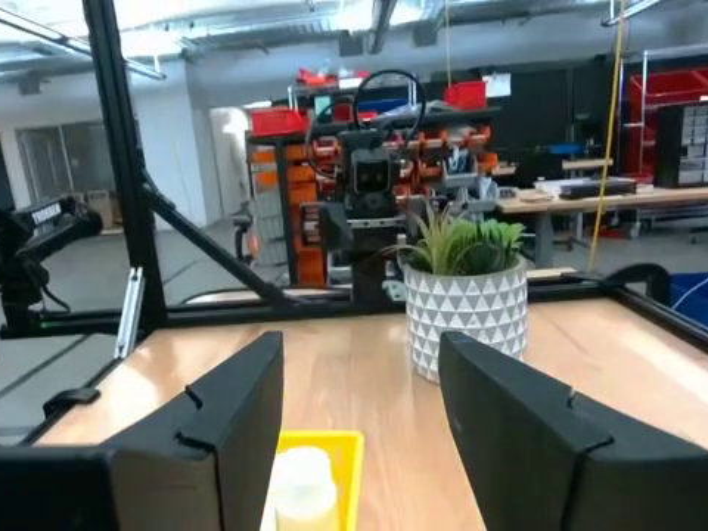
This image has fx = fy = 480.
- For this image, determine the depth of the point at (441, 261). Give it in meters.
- 0.505 meters
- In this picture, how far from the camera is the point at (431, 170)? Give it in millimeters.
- 2186 millimeters
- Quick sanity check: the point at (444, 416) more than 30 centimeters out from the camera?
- yes
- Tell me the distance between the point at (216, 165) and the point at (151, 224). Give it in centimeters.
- 461.9 centimeters
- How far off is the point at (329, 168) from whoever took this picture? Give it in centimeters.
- 230.9 centimeters
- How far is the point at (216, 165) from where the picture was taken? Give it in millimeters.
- 5086 millimeters
